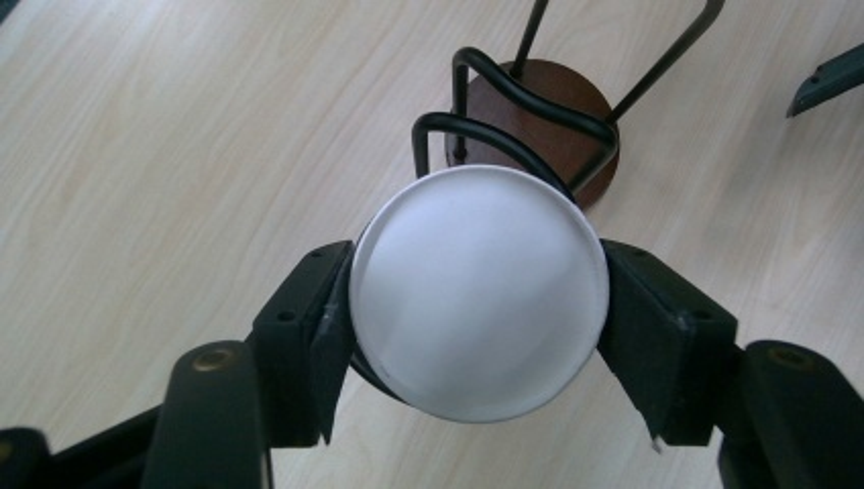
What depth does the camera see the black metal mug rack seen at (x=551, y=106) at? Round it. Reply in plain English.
That's 15 centimeters.
